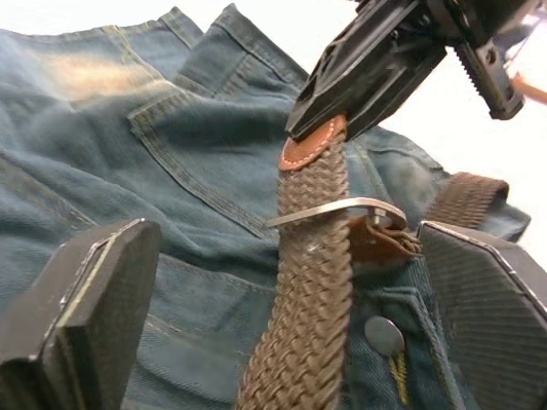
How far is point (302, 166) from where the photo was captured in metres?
0.16

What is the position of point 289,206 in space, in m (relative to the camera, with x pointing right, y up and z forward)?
(0.006, 0.000, 0.153)

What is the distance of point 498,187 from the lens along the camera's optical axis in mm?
238

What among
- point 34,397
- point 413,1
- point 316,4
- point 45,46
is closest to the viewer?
point 34,397

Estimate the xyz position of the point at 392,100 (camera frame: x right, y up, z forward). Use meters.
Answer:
(0.050, 0.045, 0.175)

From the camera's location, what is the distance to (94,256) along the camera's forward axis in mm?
70

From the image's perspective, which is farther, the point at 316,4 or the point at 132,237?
the point at 316,4

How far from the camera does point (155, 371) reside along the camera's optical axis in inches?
6.37

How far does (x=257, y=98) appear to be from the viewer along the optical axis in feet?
1.00

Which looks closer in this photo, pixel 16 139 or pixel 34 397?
pixel 34 397

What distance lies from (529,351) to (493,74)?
0.445ft

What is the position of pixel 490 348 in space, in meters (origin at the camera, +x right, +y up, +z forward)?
(0.040, -0.027, 0.075)

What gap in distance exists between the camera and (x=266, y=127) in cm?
28.9

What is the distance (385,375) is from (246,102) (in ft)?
0.69

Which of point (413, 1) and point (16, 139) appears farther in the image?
point (16, 139)

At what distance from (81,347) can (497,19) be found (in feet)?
0.58

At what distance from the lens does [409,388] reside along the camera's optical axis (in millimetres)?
154

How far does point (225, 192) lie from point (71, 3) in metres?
0.30

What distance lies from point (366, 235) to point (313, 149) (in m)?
0.04

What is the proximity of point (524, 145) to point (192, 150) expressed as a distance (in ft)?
0.98

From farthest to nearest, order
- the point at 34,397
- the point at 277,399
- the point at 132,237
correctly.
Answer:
the point at 277,399 → the point at 132,237 → the point at 34,397

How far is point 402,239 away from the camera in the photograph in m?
0.15

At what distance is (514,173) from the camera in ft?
1.09
